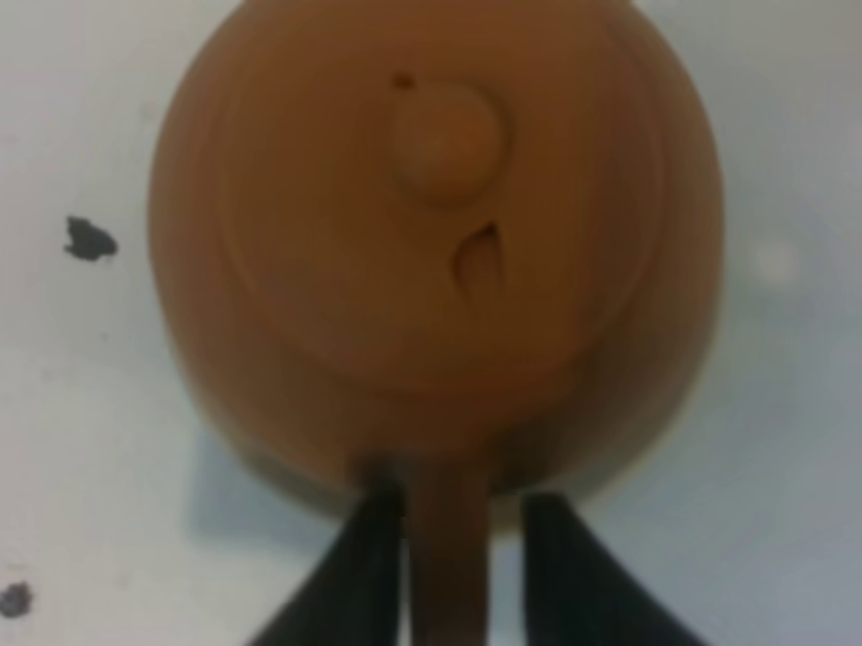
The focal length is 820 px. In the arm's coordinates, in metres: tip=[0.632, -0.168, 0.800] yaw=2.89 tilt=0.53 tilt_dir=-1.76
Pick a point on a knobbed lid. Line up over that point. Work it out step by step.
Knobbed lid: at (441, 256)
Spot straight below the gripper: (446, 503)
Offset right in the picture ≈ -0.001 m
Offset up in the picture ≈ 0.039 m
Picture right, in the arm's axes = (cos(yaw), sin(yaw)) = (cos(2.89), sin(2.89)) = (-0.969, 0.249)
Picture up, in the arm's axes = (-sin(yaw), cos(yaw)) = (-0.249, -0.969)
Move = offset right × picture right + offset up × picture up = -0.001 × (-0.969, 0.249) + 0.039 × (-0.249, -0.969) = (-0.009, -0.038) m
Goal = tip + move = (0.632, -0.168) + (-0.009, -0.038) = (0.623, -0.206) m
Length of the move = √((-0.009)² + (-0.038)²) = 0.039 m
Already lined up (within 0.02 m)? 0.039 ≥ 0.02, so no
